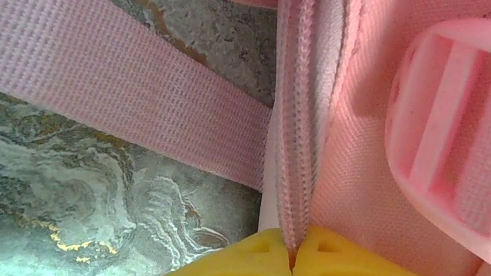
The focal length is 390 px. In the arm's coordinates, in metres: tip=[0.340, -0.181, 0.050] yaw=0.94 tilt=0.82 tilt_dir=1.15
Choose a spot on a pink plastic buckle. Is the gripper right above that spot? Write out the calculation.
Pink plastic buckle: at (490, 143)
Spot straight below the gripper: (204, 197)
Error right in the image ~ 0.011 m
Error up in the image ~ 0.034 m
Image right, in the arm's axes = (cos(yaw), sin(yaw)) = (cos(0.94), sin(0.94)) = (0.590, 0.808)
Image up, in the arm's axes = (-sin(yaw), cos(yaw)) = (-0.808, 0.590)
Move = error right * image right + error up * image up = 0.011 * (0.590, 0.808) + 0.034 * (-0.808, 0.590) = (-0.021, 0.029) m
New position = tip + move = (0.340, -0.181) + (-0.021, 0.029) = (0.319, -0.152) m
Length of the move = sqrt((-0.021)**2 + 0.029**2) = 0.036 m
Lined up (within 0.02 m)? 0.036 >= 0.02, so no
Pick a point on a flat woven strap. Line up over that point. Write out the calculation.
Flat woven strap: at (110, 53)
Spot straight below the gripper: (204, 197)
Error right in the image ~ -0.022 m
Error up in the image ~ 0.046 m
Image right, in the arm's axes = (cos(yaw), sin(yaw)) = (cos(0.94), sin(0.94)) = (0.590, 0.808)
Image up, in the arm's axes = (-sin(yaw), cos(yaw)) = (-0.808, 0.590)
Move = error right * image right + error up * image up = -0.022 * (0.590, 0.808) + 0.046 * (-0.808, 0.590) = (-0.050, 0.009) m
New position = tip + move = (0.340, -0.181) + (-0.050, 0.009) = (0.290, -0.172) m
Length of the move = sqrt((-0.050)**2 + 0.009**2) = 0.051 m
Lined up before moving (within 0.02 m)? 0.051 >= 0.02, so no
